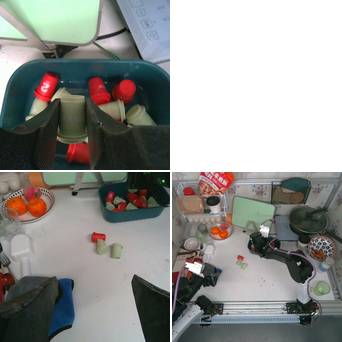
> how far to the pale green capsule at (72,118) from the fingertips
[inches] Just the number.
1.0
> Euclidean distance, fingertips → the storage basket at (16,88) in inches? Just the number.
4.2
